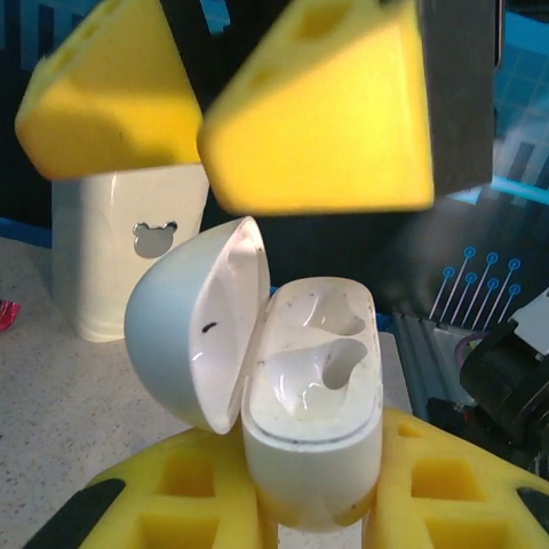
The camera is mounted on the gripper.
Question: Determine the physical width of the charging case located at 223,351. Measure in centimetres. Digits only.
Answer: 4.5

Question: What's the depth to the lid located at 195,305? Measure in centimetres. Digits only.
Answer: 6.0

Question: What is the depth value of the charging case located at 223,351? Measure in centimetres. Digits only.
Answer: 6.8

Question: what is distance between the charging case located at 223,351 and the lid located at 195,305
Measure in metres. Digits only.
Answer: 0.011

